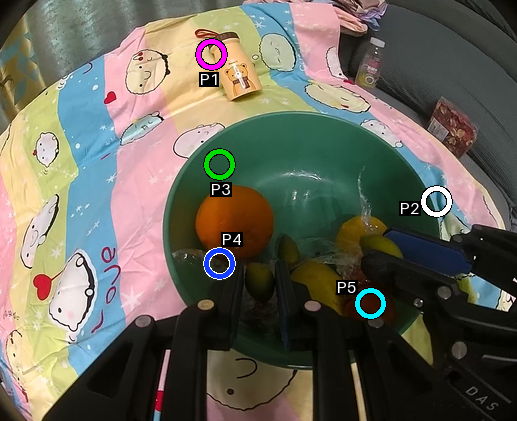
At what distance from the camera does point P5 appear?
9.8 centimeters

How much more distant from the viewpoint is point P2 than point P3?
4.5 centimeters

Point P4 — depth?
14.2 centimeters

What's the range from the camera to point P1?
32.6 centimeters

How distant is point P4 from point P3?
8.7 centimeters

